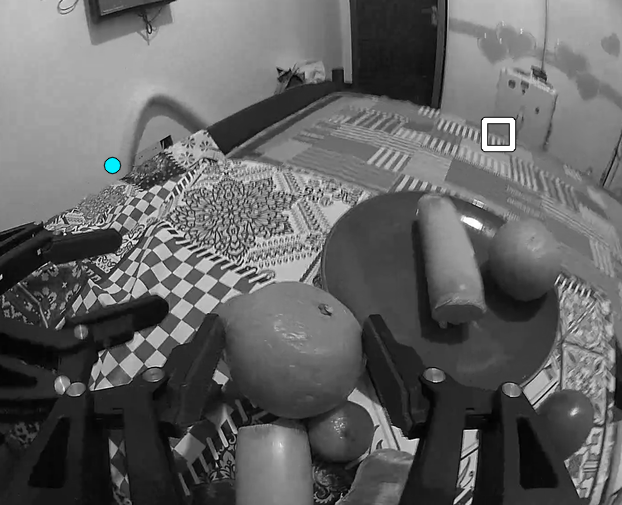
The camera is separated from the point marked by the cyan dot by 0.957 meters.
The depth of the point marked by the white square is 0.906 meters.
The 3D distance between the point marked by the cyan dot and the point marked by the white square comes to 1.656 meters.
